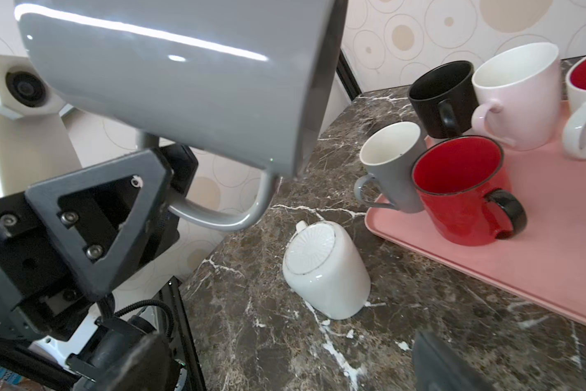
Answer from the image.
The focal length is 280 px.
Give the horizontal offset in the image from the fingertips to the white mug @ (324, 269). A rough figure will do. Answer: Looks like 4 cm to the right.
Tell me whether the jaws would still fall short of the red mug @ (459, 175) once pushed 15 cm along their axis. Answer: Yes.
Tell me whether the red mug @ (459, 175) is left or right of the end effector. Answer: The red mug @ (459, 175)? right.
Looking at the image, is the grey mug @ (387, 149) situated on the gripper's left or right? Answer: Looks like right.
After going 65 cm forward, am I still short of the grey mug @ (387, 149)? Answer: No.
how far do I still have to push forward to be even with the white mug @ (324, 269)
A rough figure will do. Answer: 17 cm more.
